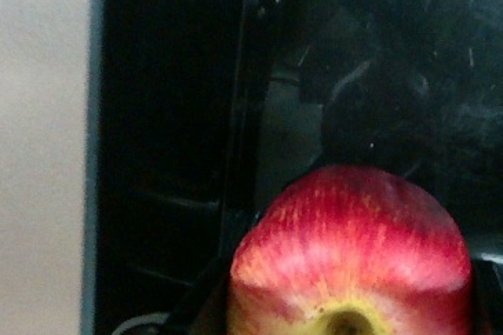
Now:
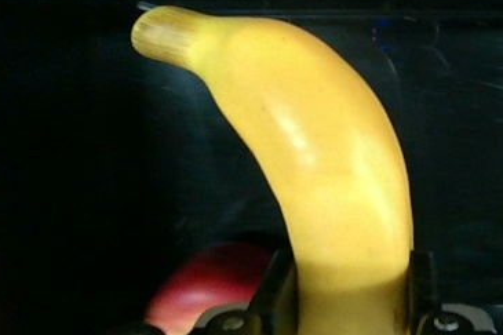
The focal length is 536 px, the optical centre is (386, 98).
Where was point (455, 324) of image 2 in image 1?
on the gripper
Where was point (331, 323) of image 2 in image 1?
out of view
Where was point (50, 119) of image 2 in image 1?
out of view
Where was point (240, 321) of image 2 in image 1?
on the gripper
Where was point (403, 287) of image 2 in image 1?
on the gripper
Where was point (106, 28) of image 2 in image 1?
out of view
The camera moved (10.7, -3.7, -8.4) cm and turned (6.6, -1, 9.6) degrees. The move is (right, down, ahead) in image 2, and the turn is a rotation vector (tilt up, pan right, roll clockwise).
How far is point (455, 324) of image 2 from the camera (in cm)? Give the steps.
Match in image 1: it moves with the camera, so can't triangulate
Depth ≈ 11.8 cm
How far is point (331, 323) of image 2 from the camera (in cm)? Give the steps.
Match in image 1: out of view, so can't triangulate
Depth ≈ 14.0 cm
